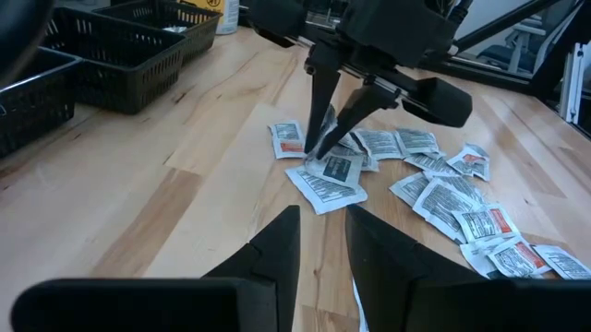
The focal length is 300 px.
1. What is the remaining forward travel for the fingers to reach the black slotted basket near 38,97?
11.9 centimeters.
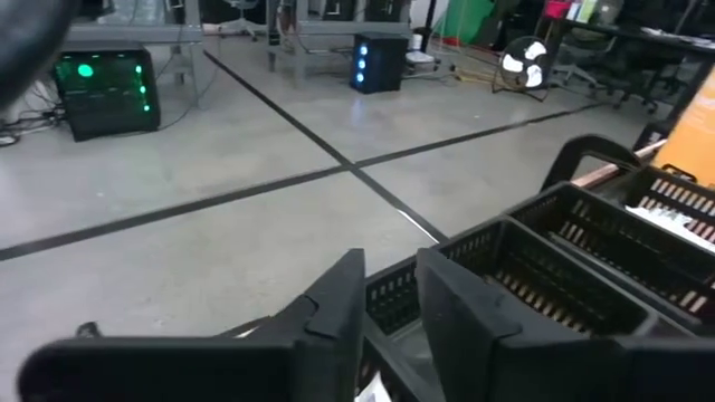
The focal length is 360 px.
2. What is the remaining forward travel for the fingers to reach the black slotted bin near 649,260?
17.3 centimeters.
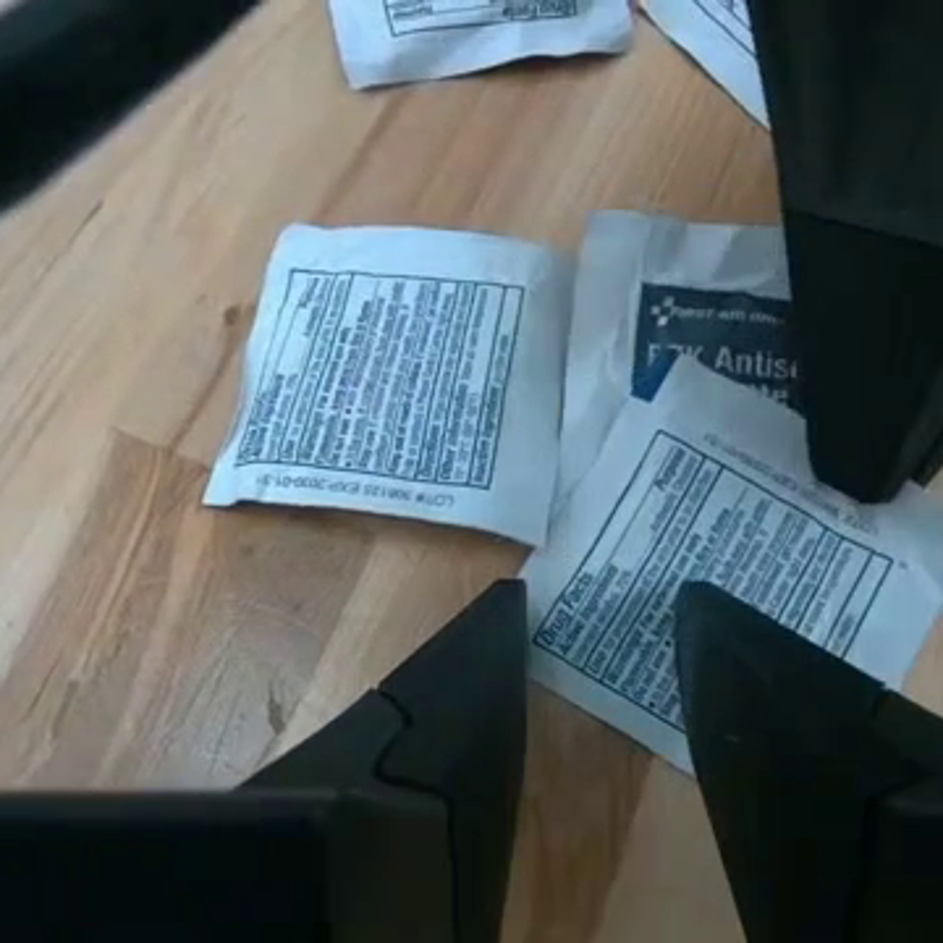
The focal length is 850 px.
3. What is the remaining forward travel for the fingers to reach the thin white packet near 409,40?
5.8 centimeters.
